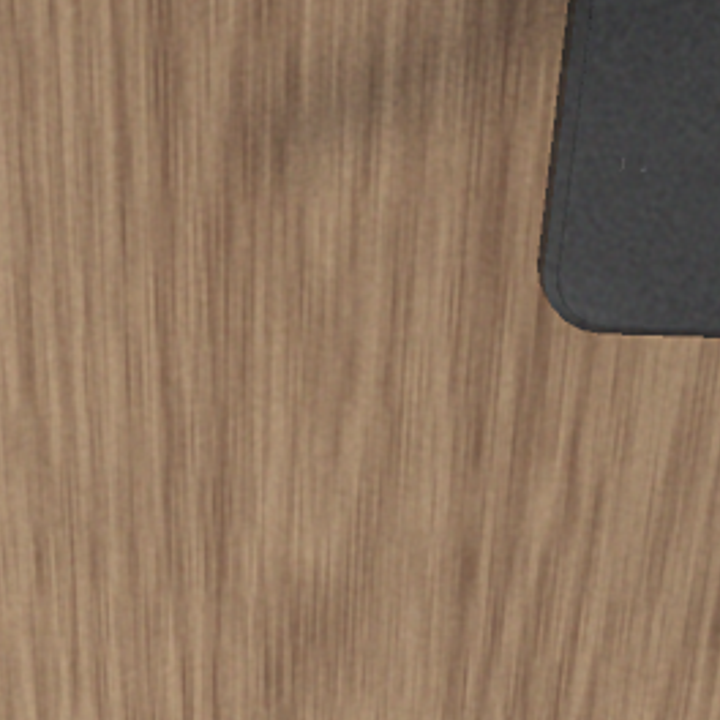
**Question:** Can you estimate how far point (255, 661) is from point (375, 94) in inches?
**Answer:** 4.1 inches or so.

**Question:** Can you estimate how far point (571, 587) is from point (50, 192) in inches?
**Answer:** 4.5 inches or so.

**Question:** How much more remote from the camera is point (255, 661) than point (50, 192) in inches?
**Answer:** By about 1.2 inches.

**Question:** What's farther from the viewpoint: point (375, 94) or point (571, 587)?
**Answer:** It's point (571, 587).

